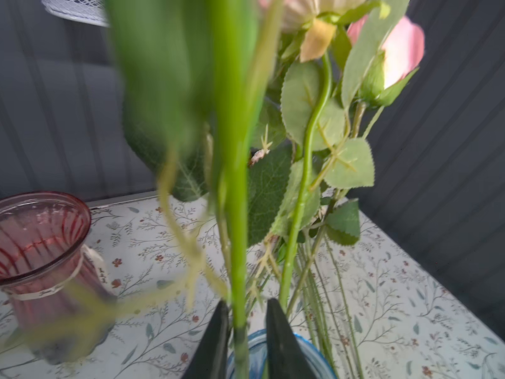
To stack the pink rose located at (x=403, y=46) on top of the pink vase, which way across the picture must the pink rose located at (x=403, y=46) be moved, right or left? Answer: left
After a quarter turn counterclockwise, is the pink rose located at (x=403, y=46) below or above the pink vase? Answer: above
